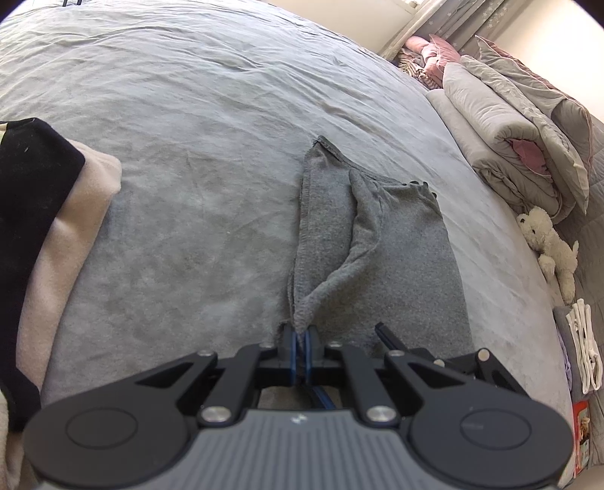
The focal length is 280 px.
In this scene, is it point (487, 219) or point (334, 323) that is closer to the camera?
point (334, 323)

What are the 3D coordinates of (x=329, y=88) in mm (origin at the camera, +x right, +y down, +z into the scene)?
(60, -336, 459)

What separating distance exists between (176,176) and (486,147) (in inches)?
32.47

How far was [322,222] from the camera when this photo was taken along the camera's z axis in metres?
0.213

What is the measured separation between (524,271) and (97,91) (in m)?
0.812

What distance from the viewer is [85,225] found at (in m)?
0.134

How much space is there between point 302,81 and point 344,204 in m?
0.326

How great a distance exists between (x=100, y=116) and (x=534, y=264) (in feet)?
2.964

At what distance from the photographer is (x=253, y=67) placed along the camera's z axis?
1.213ft

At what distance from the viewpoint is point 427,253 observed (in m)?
0.248

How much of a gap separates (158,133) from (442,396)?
27.1 centimetres

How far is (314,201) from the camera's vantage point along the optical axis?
22.8cm

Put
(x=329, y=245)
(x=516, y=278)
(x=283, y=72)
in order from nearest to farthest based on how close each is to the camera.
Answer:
(x=329, y=245), (x=283, y=72), (x=516, y=278)

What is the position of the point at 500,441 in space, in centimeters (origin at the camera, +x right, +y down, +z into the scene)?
(4.7, 4.1, 4.3)

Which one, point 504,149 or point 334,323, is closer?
point 334,323

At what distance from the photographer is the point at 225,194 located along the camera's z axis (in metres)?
0.211

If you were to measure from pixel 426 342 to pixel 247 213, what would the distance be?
16.6 cm

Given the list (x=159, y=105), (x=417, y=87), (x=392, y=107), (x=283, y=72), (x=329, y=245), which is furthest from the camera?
(x=417, y=87)

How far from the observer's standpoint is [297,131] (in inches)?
12.22

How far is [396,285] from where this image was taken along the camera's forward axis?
204mm

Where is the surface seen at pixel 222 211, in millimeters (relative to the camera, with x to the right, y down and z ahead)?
(-56, -40, 202)

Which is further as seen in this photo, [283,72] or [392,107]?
[392,107]

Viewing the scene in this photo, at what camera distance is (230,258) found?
0.187 m
